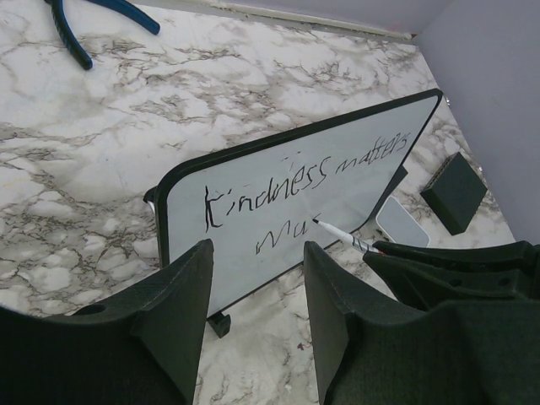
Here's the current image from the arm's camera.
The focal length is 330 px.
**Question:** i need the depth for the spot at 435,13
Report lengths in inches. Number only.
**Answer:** 30.7

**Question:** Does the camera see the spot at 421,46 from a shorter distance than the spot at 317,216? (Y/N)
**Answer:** N

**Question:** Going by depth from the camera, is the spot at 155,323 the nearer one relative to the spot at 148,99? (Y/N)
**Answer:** Y

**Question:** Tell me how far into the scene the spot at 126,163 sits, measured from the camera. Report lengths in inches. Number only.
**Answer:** 14.4

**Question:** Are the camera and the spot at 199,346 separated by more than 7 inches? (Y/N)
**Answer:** N

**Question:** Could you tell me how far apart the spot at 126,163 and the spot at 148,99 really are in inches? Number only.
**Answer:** 3.7

